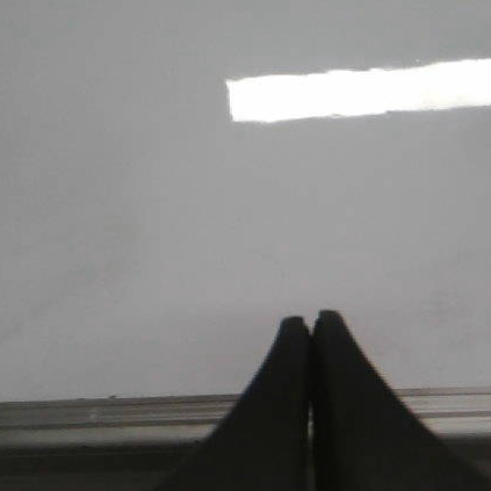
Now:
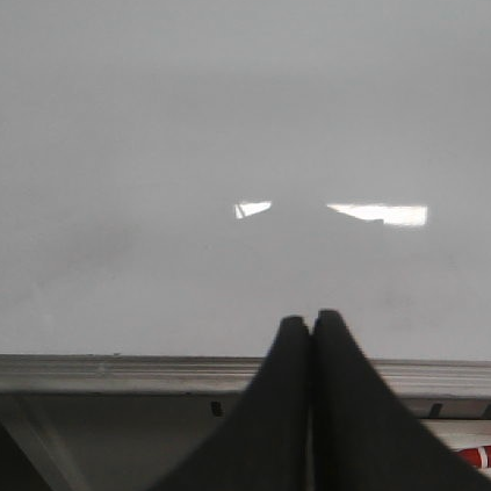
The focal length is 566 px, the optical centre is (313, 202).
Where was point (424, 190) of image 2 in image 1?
[462, 183]
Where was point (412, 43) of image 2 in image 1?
[429, 43]
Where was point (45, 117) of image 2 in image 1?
[62, 139]
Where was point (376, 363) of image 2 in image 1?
[433, 395]
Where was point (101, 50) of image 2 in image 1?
[122, 74]
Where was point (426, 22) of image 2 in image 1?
[440, 24]
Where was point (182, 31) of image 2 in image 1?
[201, 52]
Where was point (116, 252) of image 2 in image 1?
[122, 272]
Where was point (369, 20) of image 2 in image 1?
[383, 27]
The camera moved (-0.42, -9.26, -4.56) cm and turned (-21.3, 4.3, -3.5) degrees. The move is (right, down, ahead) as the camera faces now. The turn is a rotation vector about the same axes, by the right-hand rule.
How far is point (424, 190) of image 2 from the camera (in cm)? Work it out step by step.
In image 1: (462, 183)
Lens distortion: small
Corrected for the turn = (462, 183) rotated by (21.3, -4.3, 3.5) degrees = (435, -29)
Shift in y = -29 - 190 = -219 px
Pixels from centre = -29 - 202 = -231 px
Depth = (focal length · move down - pixels from centre · move ahead) / shift = (566 · (-9.26) - (-231) · (-4.56)) / (-219) = (-5241.16 - 1053.36) / (-219) = -6294.52 / (-219) = 28.7 cm
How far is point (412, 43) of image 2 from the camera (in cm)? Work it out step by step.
In image 1: (429, 43)
Lens distortion: small
Corrected for the turn = (429, 43) rotated by (21.3, -4.3, 3.5) degrees = (422, -211)
Shift in y = -211 - 43 = -254 px
Pixels from centre = -211 - 202 = -413 px
Depth = (focal length · move down - pixels from centre · move ahead) / shift = (566 · (-9.26) - (-413) · (-4.56)) / (-254) = (-5241.16 - 1883.28) / (-254) = -7124.44 / (-254) = 28.0 cm
